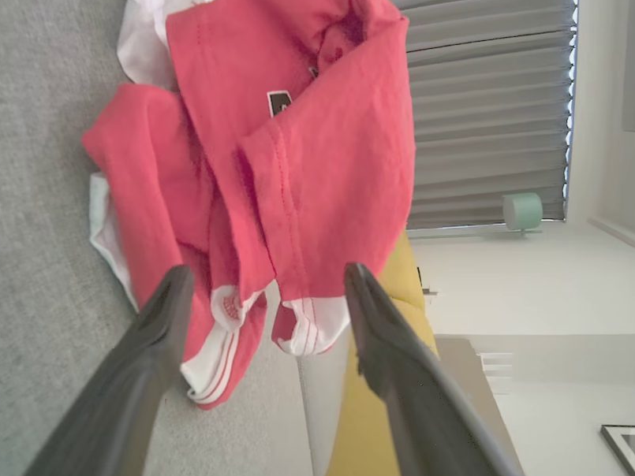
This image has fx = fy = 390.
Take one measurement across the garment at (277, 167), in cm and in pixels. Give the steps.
Real size ≈ 13.4 cm
Edges: (121, 246), (410, 102)
Size in the image = √((410 − 121)² + (246 − 102)²) = 323 px
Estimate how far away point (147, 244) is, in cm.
13.9
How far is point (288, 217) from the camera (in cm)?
16.7
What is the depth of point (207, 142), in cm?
14.9
